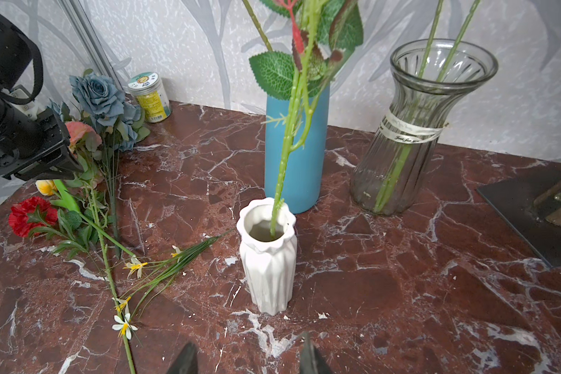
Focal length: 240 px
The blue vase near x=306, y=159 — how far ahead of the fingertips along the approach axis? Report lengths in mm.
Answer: Roughly 272 millimetres.
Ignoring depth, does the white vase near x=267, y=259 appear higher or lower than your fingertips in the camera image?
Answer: The white vase near x=267, y=259 is higher in the camera image.
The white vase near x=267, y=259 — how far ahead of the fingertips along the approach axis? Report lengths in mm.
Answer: Roughly 115 millimetres.
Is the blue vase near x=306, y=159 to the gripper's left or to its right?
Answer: Right.
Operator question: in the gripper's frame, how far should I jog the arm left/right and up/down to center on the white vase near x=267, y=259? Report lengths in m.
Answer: Go 0.017 metres right and 0.042 metres down.
